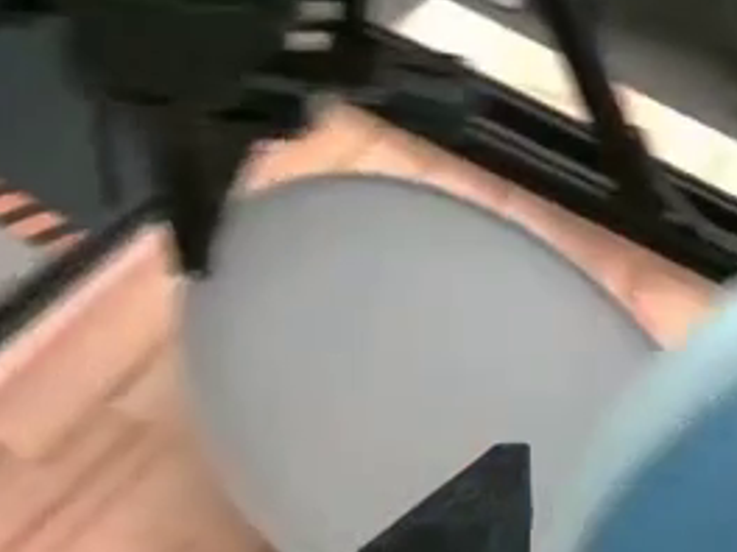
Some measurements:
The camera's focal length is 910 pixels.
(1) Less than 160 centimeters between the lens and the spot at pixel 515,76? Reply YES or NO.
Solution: YES
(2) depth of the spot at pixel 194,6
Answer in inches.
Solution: approx. 10.6 inches
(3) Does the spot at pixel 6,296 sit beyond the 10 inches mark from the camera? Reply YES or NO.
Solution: YES
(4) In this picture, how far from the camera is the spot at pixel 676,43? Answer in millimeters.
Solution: approx. 2626 millimeters
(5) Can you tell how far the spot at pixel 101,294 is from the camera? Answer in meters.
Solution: approx. 0.456 meters
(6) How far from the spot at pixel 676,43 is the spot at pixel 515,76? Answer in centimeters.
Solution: approx. 218.4 centimeters
